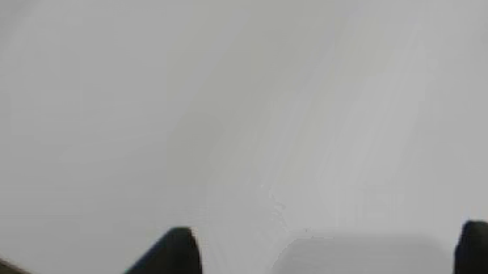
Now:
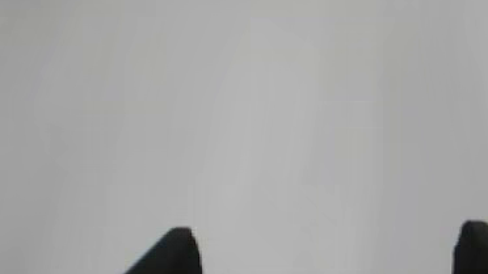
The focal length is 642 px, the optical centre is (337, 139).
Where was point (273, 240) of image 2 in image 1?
[412, 199]
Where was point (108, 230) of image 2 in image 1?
[260, 137]
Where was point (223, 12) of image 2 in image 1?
out of view
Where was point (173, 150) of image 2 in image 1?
[340, 77]
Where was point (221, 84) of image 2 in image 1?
[404, 22]
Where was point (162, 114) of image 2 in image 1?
[338, 37]
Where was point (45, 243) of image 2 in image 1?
[201, 130]
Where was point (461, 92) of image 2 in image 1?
out of view
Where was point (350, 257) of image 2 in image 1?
hidden
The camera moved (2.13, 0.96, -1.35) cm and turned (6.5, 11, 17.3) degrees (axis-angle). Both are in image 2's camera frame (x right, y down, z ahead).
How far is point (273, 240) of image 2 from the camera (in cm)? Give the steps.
Same point in image 1: (412, 199)
Lens distortion: small
With the camera's turn undone = (412, 199) rotated by (-6.5, -11, -17.3) degrees = (316, 265)
Disparity in x = 316 - 273 = 43 px
Pixels from centre = 316 - 337 = -21 px
Depth = (focal length * move right - pixels from centre * move ahead) / disparity = (642 * 2.13 - (-21) * (-1.35)) / 43 = (1367.46 - 28.35) / 43 = 1339.11 / 43 = 31.1 cm
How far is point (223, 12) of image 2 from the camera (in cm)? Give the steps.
Same point in image 1: out of view, so can't triangulate
Depth ~ 39.9 cm
